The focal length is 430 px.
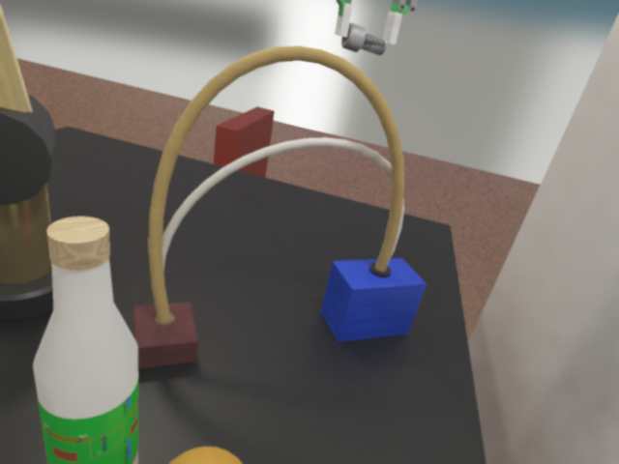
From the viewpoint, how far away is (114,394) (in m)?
0.269

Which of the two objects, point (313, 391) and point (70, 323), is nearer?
point (70, 323)

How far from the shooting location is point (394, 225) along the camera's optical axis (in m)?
0.499

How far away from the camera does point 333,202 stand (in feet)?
3.069

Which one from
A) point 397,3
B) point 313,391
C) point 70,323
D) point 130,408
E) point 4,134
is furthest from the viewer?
point 397,3

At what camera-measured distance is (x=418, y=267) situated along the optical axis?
2.455ft

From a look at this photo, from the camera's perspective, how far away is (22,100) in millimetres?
415

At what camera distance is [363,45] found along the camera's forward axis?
54.4 cm

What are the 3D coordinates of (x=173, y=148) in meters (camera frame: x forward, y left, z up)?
(0.407, 0.128, 0.079)

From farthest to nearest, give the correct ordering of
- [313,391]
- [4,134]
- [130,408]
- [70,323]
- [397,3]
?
[397,3] > [313,391] > [4,134] > [130,408] > [70,323]

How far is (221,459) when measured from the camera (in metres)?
0.308

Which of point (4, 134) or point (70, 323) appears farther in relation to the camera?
point (4, 134)

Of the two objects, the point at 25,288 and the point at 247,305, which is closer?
the point at 25,288

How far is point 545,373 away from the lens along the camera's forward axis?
64.8cm

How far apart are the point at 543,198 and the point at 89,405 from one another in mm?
843

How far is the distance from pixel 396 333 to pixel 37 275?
438 millimetres

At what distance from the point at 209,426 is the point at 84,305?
216mm

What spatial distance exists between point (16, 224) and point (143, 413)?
23.6cm

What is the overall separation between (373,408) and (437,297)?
0.267 meters

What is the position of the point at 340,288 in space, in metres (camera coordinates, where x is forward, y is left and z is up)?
(0.528, -0.039, -0.069)

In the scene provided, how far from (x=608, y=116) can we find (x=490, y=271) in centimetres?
196.2

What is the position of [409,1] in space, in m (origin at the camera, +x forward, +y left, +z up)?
(0.533, -0.124, 0.285)

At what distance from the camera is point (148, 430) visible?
38.9cm
